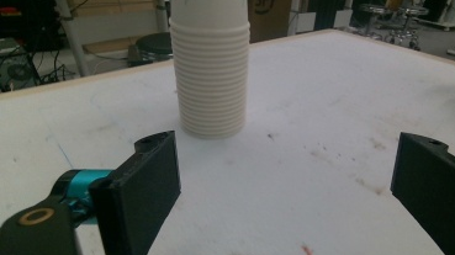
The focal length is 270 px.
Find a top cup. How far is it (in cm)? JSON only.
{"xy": [204, 11], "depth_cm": 20.9}
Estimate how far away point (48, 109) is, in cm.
30.0
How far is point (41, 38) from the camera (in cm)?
176.1
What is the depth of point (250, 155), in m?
0.26
